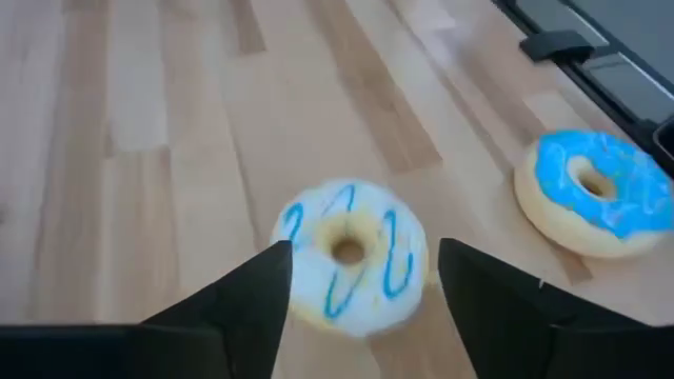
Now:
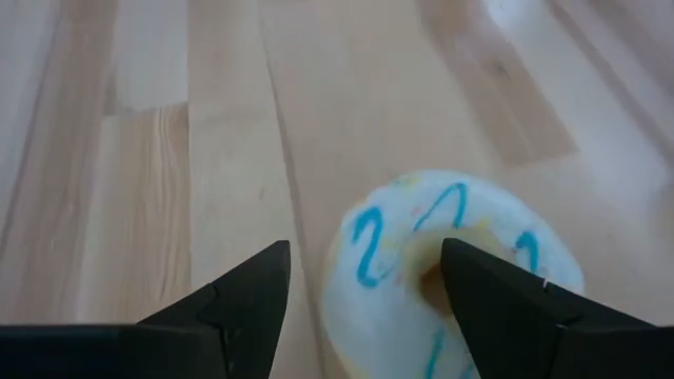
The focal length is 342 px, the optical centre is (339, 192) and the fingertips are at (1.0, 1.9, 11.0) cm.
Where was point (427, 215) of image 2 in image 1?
[330, 205]
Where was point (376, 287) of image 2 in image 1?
[299, 251]
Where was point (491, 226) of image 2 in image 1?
[369, 208]
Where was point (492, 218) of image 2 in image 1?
[369, 204]
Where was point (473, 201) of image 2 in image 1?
[358, 194]
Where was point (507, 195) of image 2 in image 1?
[380, 189]
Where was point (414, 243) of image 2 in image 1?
[323, 223]
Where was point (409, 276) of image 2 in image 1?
[321, 244]
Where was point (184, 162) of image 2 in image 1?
[169, 191]
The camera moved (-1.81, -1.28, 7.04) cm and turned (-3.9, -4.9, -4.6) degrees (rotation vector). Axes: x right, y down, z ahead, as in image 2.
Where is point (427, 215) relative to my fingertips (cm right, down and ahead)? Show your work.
In image 1: (330, 205)
Lens distortion: small
Without the rotation = (330, 205) rotated by (3.9, 4.9, 4.6) degrees = (359, 182)
Shift in x = 359 − 427 = -68 px
Pixels from centre = 359 − 339 = 20 px
Depth = (focal length × move right − pixels from centre × move ahead) / shift = (342 × (-1.81) − 20 × 7.04) / (-68) = (-619.02 − 140.8) / (-68) = -759.82 / (-68) = 11.2 cm
Right of the camera = (x − centre x) × depth / focal length = (427 − 339) × 11.2 / 342 = 2.9 cm
Down from the camera = (y − centre y) × depth / focal length = (215 − 192) × 11.2 / 342 = 0.8 cm
From the fingertips = (right, down, depth) − fingertips = (2.9, 0.8, 11.2) − (1.0, 1.9, 11.0) = (1.9, -1.1, 0.2) cm
Between the fingers? maybe
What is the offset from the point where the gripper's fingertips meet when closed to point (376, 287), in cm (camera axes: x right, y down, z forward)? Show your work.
In image 1: (299, 251)
Lens distortion: small
Without the rotation = (299, 251) rotated by (3.9, 4.9, 4.6) degrees = (325, 225)
Shift in y = 225 − 287 = -62 px
Pixels from centre = 225 − 192 = 33 px
Depth = (focal length × move down − pixels from centre × move ahead) / shift = (342 × (-1.28) − 33 × 7.04) / (-62) = (-437.76 − 232.32) / (-62) = -670.08 / (-62) = 10.8 cm
Right of the camera = (x − centre x) × depth / focal length = (376 − 339) × 10.8 / 342 = 1.2 cm
Down from the camera = (y − centre y) × depth / focal length = (287 − 192) × 10.8 / 342 = 3.0 cm
From the fingertips = (right, down, depth) − fingertips = (1.2, 3.0, 10.8) − (1.0, 1.9, 11.0) = (0.2, 1.1, -0.2) cm
Between the fingers? yes
